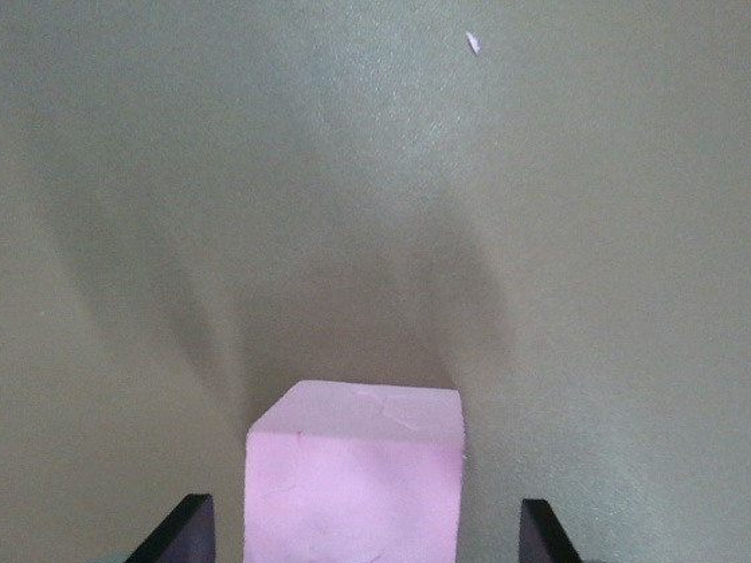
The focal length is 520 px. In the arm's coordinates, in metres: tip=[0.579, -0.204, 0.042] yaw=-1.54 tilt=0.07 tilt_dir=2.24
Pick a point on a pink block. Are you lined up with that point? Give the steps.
Pink block: pixel (352, 487)
Where the gripper would land: (367, 525)
Error right in the image ≈ -0.002 m
Error up in the image ≈ 0.018 m
Image right, in the arm's axes = (cos(yaw), sin(yaw)) = (cos(-1.54), sin(-1.54)) = (0.031, -1.000)
Image up, in the arm's axes = (-sin(yaw), cos(yaw)) = (1.000, 0.031)
Move = error right × image right + error up × image up = -0.002 × (0.031, -1.000) + 0.018 × (1.000, 0.031) = (0.018, 0.003) m
New position = tip + move = (0.579, -0.204) + (0.018, 0.003) = (0.597, -0.201) m
Distance to move = √(0.018² + 0.003²) = 0.018 m
Lined up (within 0.02 m)? 0.018 < 0.02, so yes
